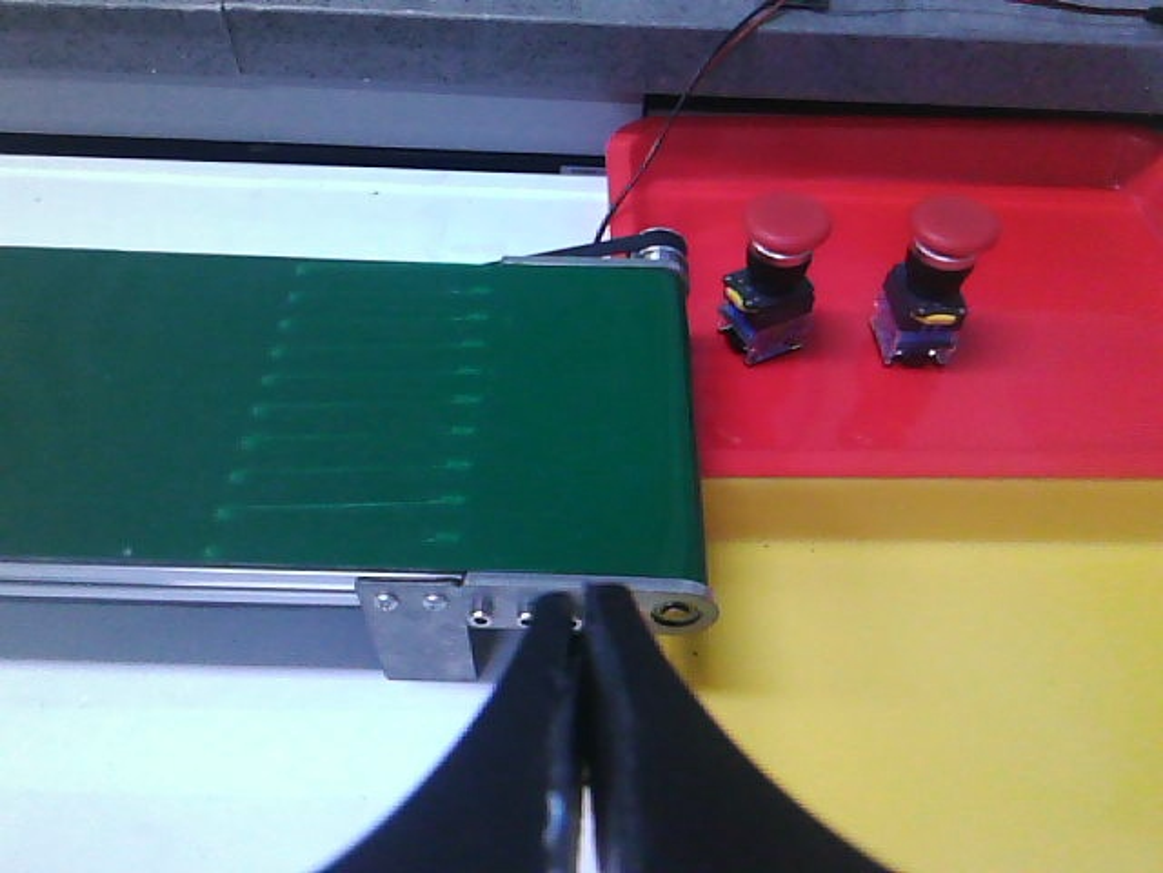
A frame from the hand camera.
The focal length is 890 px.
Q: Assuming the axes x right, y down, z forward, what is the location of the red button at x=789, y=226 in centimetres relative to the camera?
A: (9.1, -8.0, 38.0)
